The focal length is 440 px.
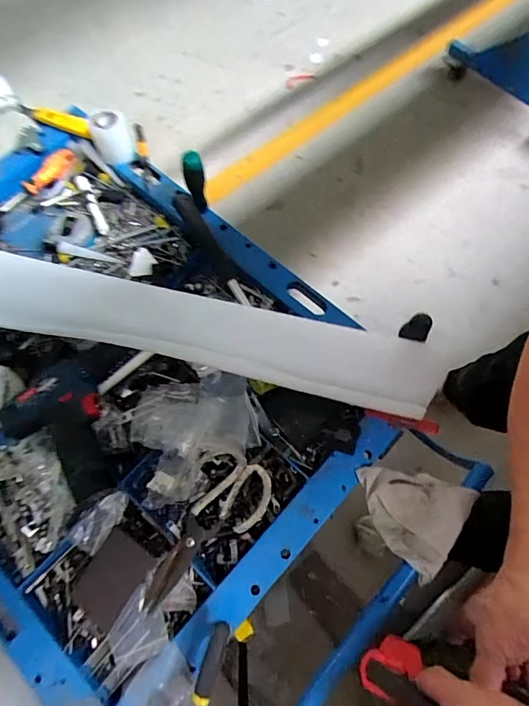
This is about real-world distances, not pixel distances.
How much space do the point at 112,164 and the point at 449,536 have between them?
76.9cm

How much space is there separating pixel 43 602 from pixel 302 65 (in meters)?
2.131

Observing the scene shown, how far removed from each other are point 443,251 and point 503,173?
14.23 inches

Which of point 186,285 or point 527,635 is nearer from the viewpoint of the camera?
point 527,635

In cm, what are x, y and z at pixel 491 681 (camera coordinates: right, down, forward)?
(20.7, 29.9, 40.2)

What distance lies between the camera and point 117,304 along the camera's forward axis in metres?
0.544

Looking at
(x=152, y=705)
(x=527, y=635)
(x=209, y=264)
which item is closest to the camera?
(x=527, y=635)

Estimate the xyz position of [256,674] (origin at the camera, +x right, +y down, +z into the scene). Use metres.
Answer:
(-0.021, 0.792, 1.086)

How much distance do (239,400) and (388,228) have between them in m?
1.187

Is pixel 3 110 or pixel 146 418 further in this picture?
pixel 3 110

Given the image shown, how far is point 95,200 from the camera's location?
76.5 cm

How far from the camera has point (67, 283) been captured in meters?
0.542

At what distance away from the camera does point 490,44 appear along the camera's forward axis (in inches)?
63.55

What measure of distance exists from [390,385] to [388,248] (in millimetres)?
1141

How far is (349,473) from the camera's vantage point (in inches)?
21.83

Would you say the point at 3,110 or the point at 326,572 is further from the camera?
the point at 326,572

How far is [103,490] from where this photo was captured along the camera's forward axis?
559 millimetres

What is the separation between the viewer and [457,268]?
1.501m

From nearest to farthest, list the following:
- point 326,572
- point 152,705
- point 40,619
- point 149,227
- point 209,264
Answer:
point 152,705
point 40,619
point 209,264
point 149,227
point 326,572

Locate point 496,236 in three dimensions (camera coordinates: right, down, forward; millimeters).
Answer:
(797, -399, 1511)

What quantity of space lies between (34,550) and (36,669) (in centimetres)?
12.6

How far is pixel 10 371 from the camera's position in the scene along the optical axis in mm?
610

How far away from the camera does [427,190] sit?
1.565m
